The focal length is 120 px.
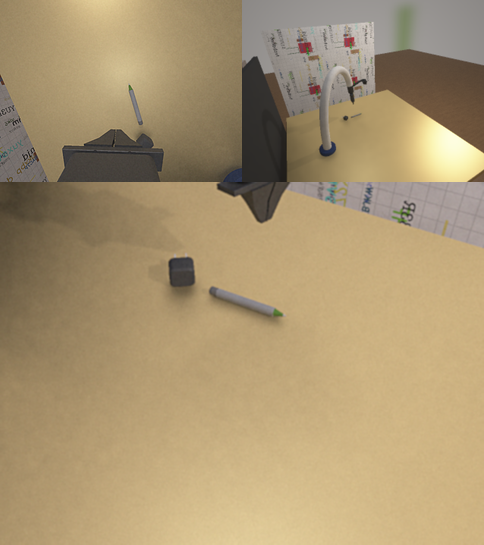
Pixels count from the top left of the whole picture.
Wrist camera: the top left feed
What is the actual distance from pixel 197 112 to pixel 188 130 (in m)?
0.045

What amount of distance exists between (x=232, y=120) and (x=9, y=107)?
76.1 cm

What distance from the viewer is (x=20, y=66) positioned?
0.227m

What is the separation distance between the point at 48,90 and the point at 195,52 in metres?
0.298

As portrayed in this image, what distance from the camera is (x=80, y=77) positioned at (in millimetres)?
233

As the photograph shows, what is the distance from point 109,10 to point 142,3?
6.0 centimetres

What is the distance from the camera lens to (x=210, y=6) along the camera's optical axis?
21.1 cm

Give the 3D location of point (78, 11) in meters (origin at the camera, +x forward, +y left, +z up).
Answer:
(0.210, 0.075, 0.142)

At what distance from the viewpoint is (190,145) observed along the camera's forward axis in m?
0.267

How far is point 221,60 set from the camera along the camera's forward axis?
231 millimetres

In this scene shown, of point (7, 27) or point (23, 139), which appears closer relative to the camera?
point (7, 27)

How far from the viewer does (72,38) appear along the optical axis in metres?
0.219

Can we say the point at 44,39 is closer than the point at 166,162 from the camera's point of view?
Yes

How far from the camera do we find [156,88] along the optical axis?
240mm

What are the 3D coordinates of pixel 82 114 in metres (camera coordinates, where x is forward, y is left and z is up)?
(0.249, 0.082, -0.050)

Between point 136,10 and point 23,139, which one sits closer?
point 136,10

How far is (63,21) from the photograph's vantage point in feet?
0.697
